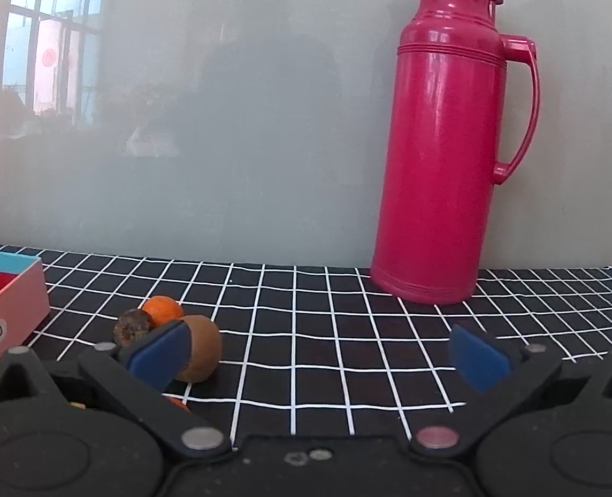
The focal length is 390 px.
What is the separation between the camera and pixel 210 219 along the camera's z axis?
506 millimetres

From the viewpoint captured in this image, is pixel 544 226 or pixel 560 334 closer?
pixel 560 334

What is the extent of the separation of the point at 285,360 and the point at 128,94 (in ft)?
1.255

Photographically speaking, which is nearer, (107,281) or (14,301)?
(14,301)

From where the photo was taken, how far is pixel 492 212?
0.521 metres

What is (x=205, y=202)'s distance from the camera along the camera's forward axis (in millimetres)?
499

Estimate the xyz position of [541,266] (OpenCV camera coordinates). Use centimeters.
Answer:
(37.1, 3.3, 55.2)

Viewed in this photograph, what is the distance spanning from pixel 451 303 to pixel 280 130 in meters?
0.289

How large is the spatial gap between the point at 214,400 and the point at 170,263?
25.5cm

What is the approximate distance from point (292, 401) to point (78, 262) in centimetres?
34.0

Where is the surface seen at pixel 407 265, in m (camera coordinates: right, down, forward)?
(0.111, 0.019, 0.429)

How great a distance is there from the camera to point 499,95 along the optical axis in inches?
14.41

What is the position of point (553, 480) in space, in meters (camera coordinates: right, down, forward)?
(0.035, 0.034, 0.041)

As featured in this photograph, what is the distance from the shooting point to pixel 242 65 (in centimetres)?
44.7

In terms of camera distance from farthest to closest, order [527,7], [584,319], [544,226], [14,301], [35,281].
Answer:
[544,226], [527,7], [584,319], [35,281], [14,301]

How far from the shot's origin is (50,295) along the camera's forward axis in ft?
1.184

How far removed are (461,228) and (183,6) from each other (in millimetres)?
430

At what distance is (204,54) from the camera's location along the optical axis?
1.444 ft

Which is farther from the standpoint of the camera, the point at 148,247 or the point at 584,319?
the point at 148,247

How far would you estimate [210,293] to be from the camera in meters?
0.416

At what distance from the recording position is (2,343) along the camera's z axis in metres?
0.243

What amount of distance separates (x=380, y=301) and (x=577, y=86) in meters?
0.446

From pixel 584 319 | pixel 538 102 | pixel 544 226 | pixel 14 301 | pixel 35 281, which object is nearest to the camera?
pixel 14 301
